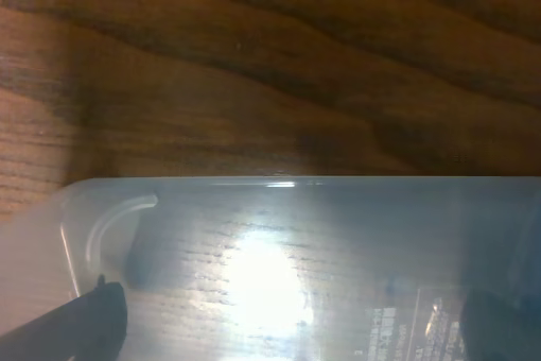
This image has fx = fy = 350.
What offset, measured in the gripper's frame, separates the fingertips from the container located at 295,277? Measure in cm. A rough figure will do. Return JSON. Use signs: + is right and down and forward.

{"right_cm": 0, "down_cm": -1, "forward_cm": 1}

